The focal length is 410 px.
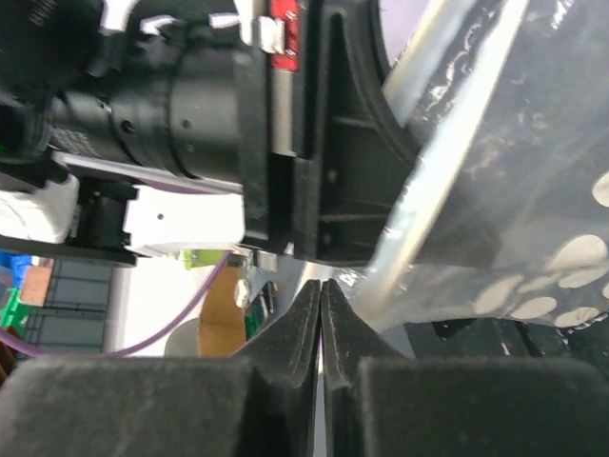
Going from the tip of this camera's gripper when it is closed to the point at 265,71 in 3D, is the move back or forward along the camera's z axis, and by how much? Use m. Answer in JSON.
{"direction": "back", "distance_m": 0.024}

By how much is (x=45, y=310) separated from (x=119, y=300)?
1.099ft

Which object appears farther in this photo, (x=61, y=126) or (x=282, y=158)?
(x=61, y=126)

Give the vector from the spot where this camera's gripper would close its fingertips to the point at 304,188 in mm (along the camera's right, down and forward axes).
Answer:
(-5, -35, 5)

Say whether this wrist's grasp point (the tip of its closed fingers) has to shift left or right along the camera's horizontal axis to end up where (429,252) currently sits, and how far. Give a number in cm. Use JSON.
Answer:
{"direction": "right", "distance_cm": 4.5}

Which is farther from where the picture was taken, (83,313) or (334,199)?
(83,313)

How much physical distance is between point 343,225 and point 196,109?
72mm

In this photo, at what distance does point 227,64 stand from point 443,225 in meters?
0.10

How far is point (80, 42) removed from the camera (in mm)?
134

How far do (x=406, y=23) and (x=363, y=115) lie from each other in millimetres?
499

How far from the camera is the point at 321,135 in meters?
0.14

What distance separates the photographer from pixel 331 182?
16.0cm

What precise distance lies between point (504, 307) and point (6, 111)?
0.822 feet

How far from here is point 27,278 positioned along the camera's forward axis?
6.999ft

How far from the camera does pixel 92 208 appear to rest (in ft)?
1.31

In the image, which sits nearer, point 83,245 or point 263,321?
point 83,245

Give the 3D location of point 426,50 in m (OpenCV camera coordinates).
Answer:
(0.040, -0.058, 0.133)

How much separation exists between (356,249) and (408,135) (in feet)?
0.17

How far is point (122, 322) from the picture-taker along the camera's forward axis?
2186 millimetres

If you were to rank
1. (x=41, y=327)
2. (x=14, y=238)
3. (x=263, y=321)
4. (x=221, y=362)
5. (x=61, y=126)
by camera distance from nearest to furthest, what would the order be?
(x=221, y=362) → (x=61, y=126) → (x=14, y=238) → (x=263, y=321) → (x=41, y=327)

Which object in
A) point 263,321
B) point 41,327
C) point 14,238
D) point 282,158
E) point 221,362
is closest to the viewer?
point 221,362

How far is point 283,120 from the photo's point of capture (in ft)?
0.44

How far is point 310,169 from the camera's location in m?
0.15

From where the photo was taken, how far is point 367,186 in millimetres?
161

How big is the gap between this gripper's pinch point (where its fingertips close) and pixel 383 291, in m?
0.02

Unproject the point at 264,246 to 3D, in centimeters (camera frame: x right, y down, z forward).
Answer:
(-1.5, 0.7, 16.1)

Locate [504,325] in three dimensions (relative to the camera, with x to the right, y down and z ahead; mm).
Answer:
(180, 87, 360)
